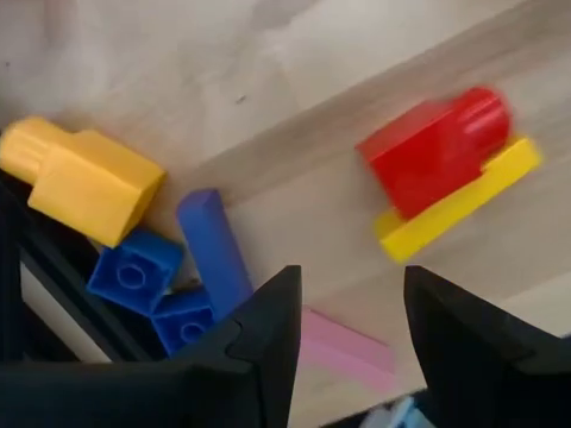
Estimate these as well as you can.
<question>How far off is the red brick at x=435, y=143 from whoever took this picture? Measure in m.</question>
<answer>About 0.145 meters.</answer>
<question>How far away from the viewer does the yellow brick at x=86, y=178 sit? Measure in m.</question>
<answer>Roughly 0.160 meters.</answer>
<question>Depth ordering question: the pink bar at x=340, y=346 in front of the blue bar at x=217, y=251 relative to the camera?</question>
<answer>No.</answer>
